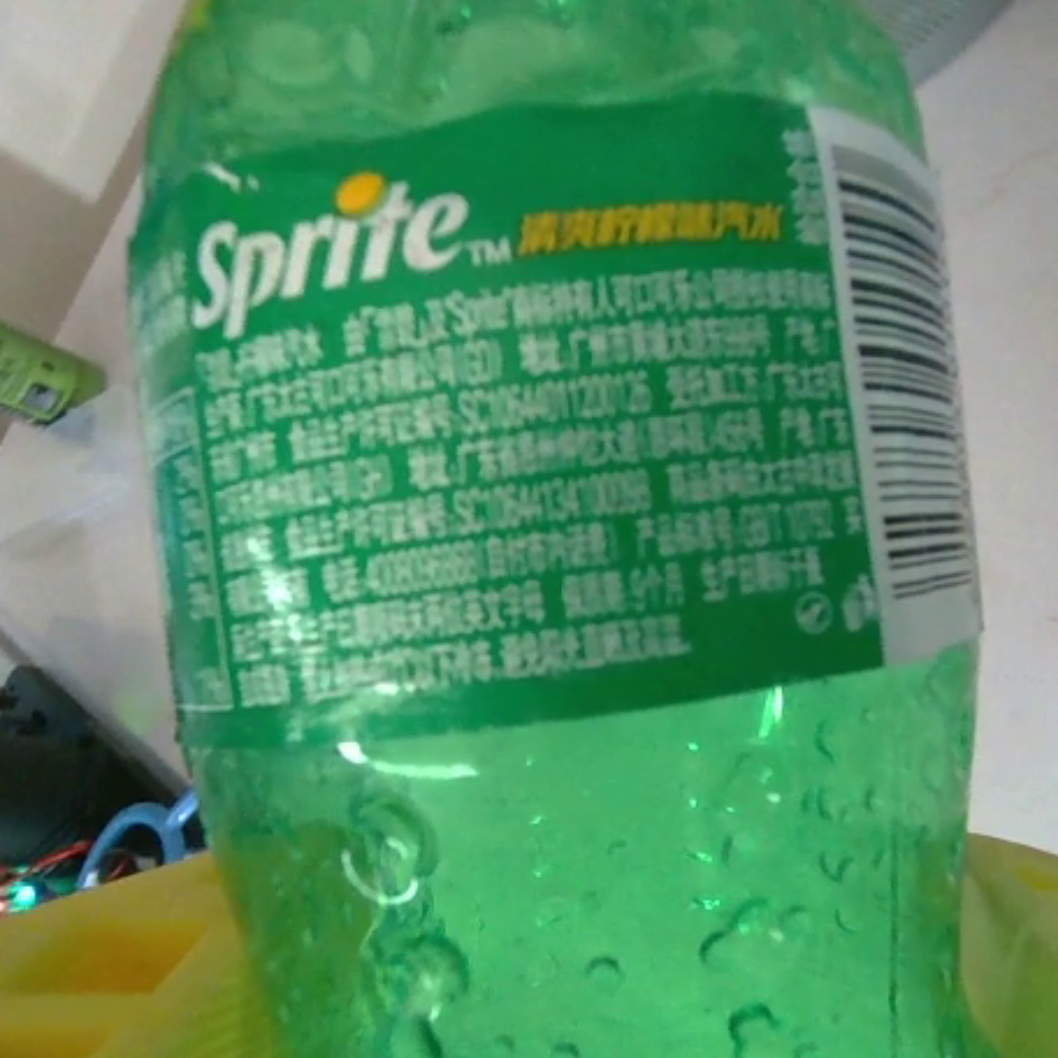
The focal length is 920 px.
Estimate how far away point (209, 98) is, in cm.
6.1
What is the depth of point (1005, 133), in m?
0.318
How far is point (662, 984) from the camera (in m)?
0.060
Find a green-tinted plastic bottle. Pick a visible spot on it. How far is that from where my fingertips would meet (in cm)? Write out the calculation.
Where the fingertips would meet: pixel (646, 873), depth ≈ 9.4 cm
Green-tinted plastic bottle: pixel (548, 339), depth ≈ 5.7 cm
Forward = object depth - fingertip depth = 5.7 - 9.4 = -3.7 cm
Right of the fingertips ≈ -0.7 cm
Down from the fingertips ≈ -4.7 cm
Distance = √(forward² + right² + down²) = √((-3.7)² + (-0.7)² + (-4.7)²) = 6.0 cm
